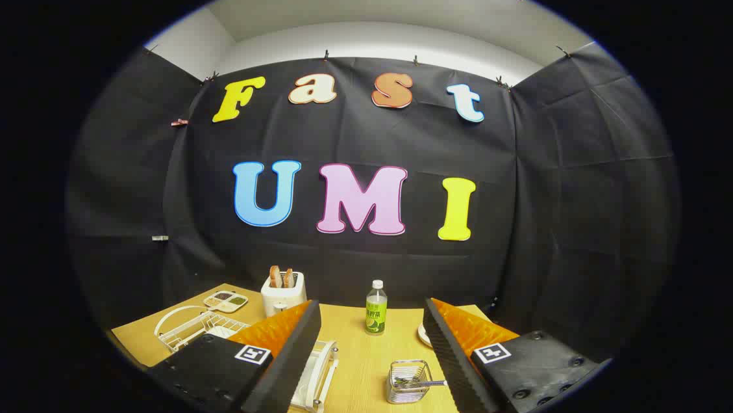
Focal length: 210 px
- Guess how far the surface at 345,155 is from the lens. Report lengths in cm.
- 81.1 centimetres.
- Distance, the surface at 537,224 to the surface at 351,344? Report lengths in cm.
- 91.1 centimetres.
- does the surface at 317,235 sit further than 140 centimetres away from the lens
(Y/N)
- N.
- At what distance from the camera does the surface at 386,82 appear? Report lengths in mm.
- 852 millimetres.
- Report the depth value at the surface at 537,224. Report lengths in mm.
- 714 millimetres.
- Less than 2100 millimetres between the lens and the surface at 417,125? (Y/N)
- Y.
